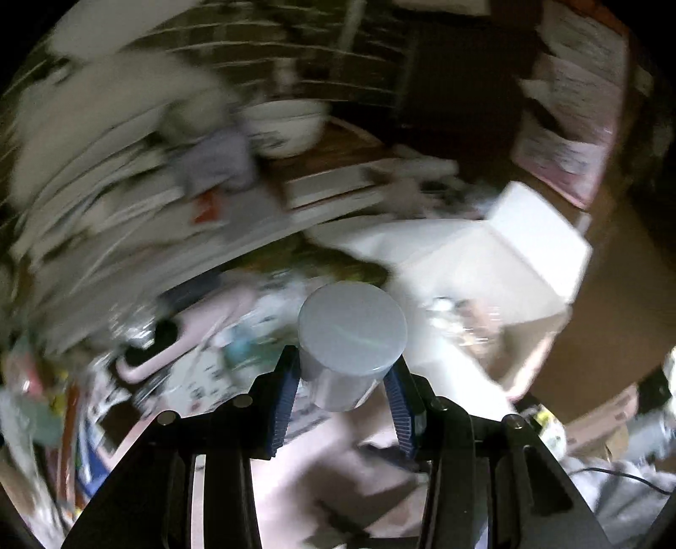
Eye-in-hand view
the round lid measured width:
3.9 cm.
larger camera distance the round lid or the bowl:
The bowl.
